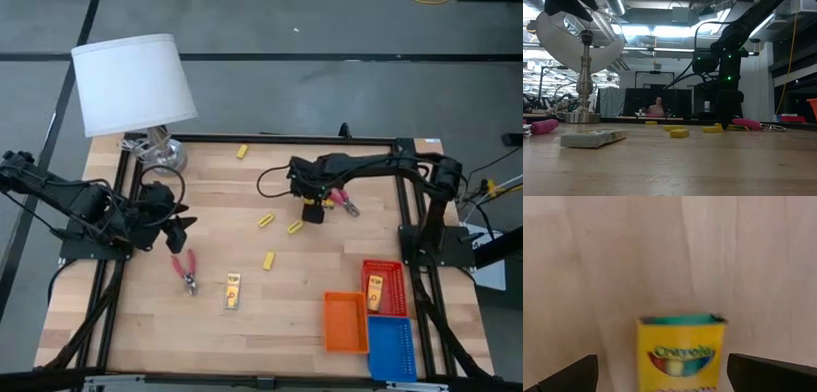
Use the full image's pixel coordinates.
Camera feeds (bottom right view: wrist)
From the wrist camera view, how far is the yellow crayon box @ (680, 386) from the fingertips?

0.6 in

